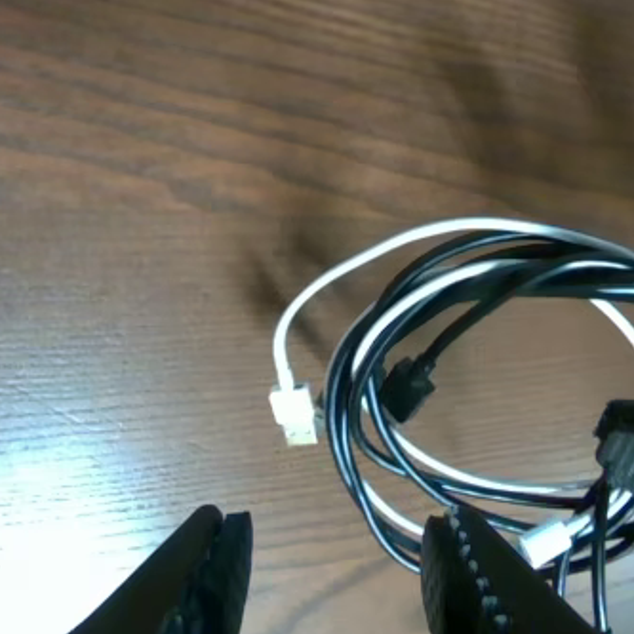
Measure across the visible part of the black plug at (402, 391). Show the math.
Real size: about 2.0 cm
Edges: (386, 408), (429, 365)
Apparent size = sqrt((429 - 386)^2 + (408 - 365)^2) = 61 px
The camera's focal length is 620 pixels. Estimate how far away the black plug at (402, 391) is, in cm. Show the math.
Depth = focal length * real size / apparent size = 620 * 2.0 / 61 = 20.3 cm
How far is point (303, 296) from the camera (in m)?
0.279
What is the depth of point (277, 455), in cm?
29.4
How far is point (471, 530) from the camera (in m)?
0.083
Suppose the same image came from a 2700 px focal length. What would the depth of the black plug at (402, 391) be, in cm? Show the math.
Depth = focal length * real size / apparent size = 2700 * 2.0 / 61 = 88.5 cm
